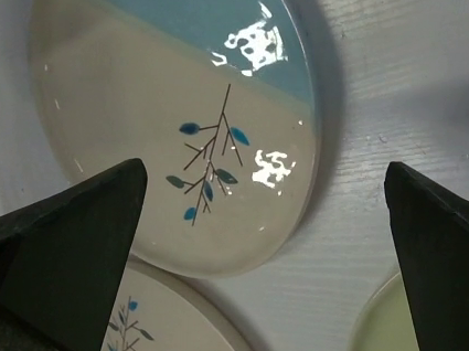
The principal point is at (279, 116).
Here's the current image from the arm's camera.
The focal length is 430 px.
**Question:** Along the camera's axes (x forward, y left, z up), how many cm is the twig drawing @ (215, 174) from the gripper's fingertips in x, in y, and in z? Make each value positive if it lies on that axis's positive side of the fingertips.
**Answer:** (8.9, 3.0, -1.3)

